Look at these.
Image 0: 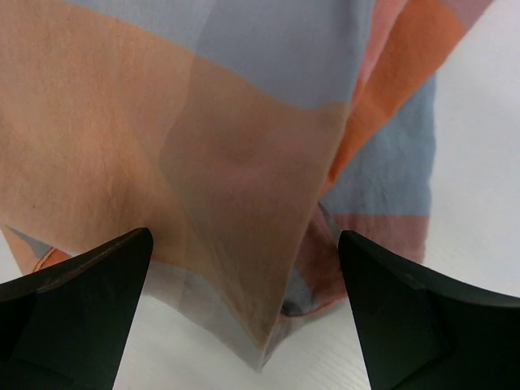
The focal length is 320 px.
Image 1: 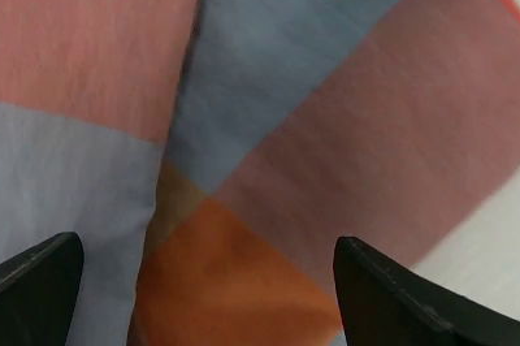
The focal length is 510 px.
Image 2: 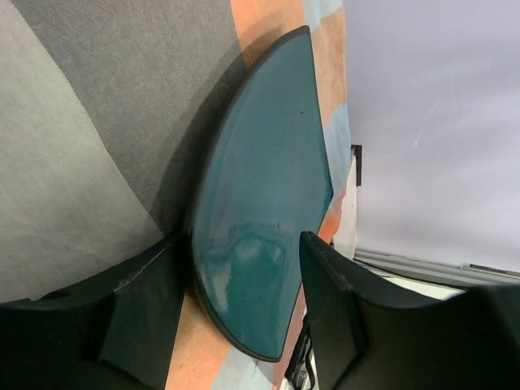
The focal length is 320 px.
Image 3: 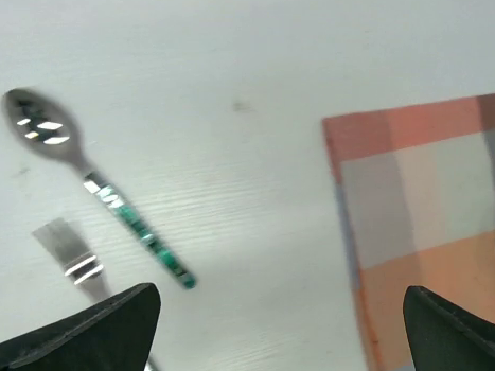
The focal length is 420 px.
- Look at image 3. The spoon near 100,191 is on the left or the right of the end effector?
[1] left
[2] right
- 1
